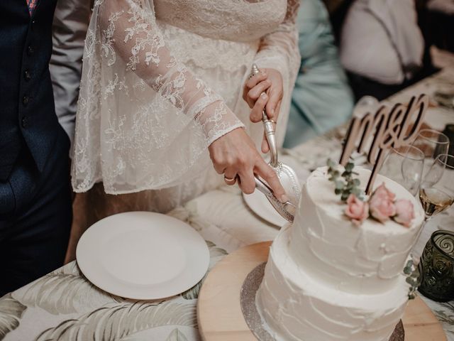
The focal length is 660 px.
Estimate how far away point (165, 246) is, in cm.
113.8
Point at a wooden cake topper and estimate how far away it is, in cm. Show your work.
Location: (384, 132)
Endpoints: (341, 164), (428, 99)
Apparent size = √((428 - 341)² + (164 - 99)²) = 109 px
Physical size ≈ 14.5 cm
Depth = focal length · physical size / apparent size = 660 · 14.5 / 109 = 87.8 cm
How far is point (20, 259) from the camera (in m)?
1.277
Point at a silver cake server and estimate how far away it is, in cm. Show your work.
Location: (279, 169)
Endpoints: (252, 64), (292, 220)
Apparent size = √((292 - 252)² + (220 - 64)²) = 161 px
Physical size ≈ 27.6 cm
Depth = focal length · physical size / apparent size = 660 · 27.6 / 161 = 113.1 cm
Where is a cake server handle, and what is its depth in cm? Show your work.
Location: (268, 128)
Endpoints: (253, 64), (277, 166)
Apparent size = √((277 - 253)² + (166 - 64)²) = 105 px
Physical size ≈ 17.9 cm
Depth = focal length · physical size / apparent size = 660 · 17.9 / 105 = 112.5 cm
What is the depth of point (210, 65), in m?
1.232
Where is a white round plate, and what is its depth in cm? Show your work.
Location: (142, 256)
Endpoints: (76, 251), (209, 258)
Apparent size = √((209 - 76)² + (258 - 251)²) = 133 px
Physical size ≈ 22.3 cm
Depth = focal length · physical size / apparent size = 660 · 22.3 / 133 = 110.7 cm
